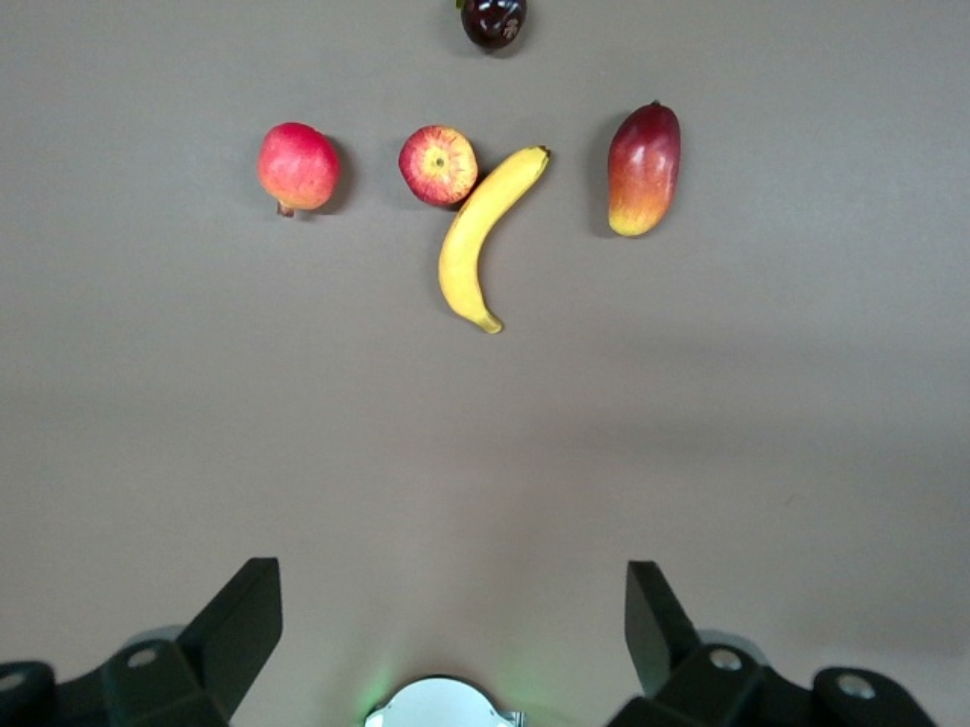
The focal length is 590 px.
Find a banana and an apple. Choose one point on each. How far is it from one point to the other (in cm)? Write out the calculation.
Banana: at (500, 190), depth ≈ 56.7 cm
Apple: at (440, 165), depth ≈ 54.0 cm
Offset across the image ≈ 5.8 cm
Depth offset = 56.7 - 54.0 = 2.7 cm
Total distance = sqrt(offset across the image^2 + depth offset^2) = sqrt(5.8^2 + 2.7^2) = 6.4 cm
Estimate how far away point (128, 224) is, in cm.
62.1
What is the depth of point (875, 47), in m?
0.564
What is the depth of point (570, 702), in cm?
72.5
